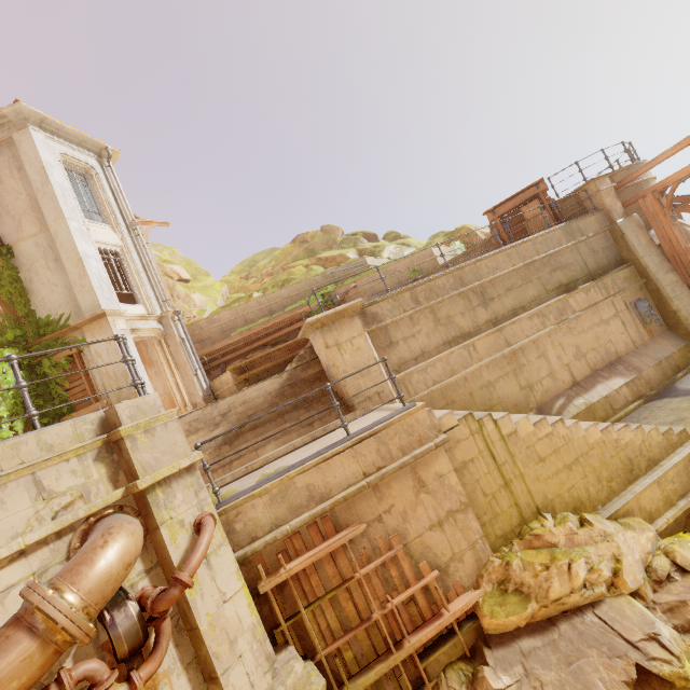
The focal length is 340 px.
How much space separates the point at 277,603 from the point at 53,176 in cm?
1634

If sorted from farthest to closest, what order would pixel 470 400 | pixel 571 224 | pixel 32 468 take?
pixel 571 224 → pixel 470 400 → pixel 32 468

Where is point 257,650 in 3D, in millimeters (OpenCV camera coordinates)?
(-1108, 3855, 4352)

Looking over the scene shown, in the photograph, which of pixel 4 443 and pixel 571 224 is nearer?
pixel 4 443

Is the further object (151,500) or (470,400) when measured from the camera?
(470,400)

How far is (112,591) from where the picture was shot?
3.16 m

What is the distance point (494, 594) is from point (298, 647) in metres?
3.20

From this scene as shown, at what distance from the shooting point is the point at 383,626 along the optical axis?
16.9ft

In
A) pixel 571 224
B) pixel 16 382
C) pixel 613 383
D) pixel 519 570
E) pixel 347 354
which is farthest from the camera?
pixel 571 224

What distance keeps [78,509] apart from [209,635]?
2.12m

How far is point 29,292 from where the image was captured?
12.6 meters

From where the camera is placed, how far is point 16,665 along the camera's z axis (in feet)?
8.45

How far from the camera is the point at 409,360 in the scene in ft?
30.8

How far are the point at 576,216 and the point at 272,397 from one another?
12895mm

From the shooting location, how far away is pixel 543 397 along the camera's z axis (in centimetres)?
994

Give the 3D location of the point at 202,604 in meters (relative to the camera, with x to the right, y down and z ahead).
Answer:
(-1.71, 3.10, 4.12)

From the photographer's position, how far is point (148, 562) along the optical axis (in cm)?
407

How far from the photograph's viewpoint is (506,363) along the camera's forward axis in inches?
388

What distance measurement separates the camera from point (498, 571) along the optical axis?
5.81 metres

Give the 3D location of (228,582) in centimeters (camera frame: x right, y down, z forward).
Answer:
(-149, 303, 440)

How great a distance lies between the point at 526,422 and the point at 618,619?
10.1ft

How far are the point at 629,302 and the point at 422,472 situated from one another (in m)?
10.4

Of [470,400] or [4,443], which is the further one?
[470,400]
